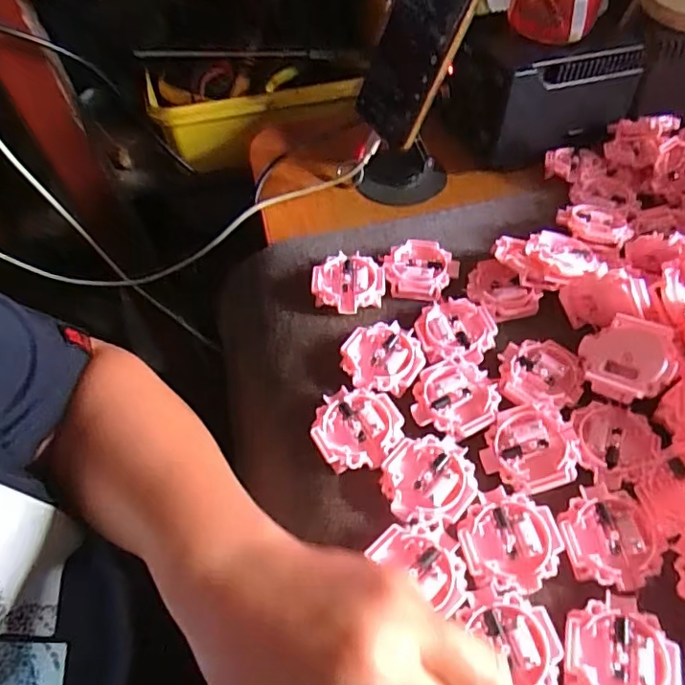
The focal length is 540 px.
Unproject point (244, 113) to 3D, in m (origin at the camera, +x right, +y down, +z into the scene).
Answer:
(-0.094, -0.227, 0.571)

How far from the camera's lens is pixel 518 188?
48.2 cm

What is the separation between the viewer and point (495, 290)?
0.382m

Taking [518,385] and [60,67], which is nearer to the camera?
[518,385]

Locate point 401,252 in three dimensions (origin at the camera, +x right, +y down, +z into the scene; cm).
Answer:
(4.7, -6.7, 41.3)

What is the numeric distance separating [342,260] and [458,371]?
0.128 m

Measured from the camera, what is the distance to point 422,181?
49.9 centimetres

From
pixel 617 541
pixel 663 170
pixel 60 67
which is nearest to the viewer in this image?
pixel 617 541

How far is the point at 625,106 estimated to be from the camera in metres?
0.484

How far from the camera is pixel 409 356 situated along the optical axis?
34.9 centimetres

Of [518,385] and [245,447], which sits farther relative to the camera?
[245,447]

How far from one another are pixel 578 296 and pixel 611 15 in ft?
1.379

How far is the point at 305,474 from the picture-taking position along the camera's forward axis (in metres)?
0.326

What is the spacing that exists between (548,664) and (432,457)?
0.119 meters

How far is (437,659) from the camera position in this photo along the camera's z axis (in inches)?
7.03

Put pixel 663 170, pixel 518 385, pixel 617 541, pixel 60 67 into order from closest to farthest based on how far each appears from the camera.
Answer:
pixel 617 541 → pixel 518 385 → pixel 663 170 → pixel 60 67

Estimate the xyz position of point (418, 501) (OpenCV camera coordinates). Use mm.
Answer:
(43, 89, 290)

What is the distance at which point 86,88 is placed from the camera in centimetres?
61.2

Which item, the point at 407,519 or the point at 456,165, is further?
the point at 456,165

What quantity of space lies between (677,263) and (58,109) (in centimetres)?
53.1

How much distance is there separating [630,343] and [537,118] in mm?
240

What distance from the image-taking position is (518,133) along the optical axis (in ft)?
1.542

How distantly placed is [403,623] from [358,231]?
32.9 cm
